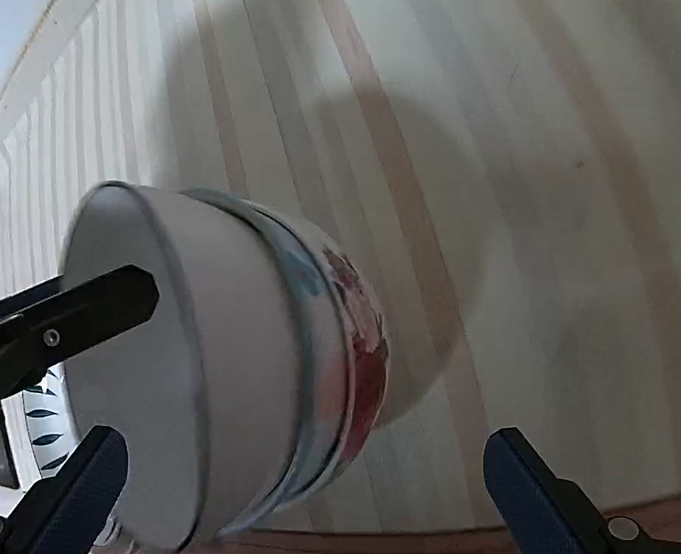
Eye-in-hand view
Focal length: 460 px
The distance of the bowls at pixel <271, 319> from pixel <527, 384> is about 4 inches.
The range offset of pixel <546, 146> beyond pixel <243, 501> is 2 inches.
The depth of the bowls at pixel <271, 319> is 4 inches.
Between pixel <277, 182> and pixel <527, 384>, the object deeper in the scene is pixel <277, 182>.
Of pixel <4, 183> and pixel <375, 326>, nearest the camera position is pixel <375, 326>.
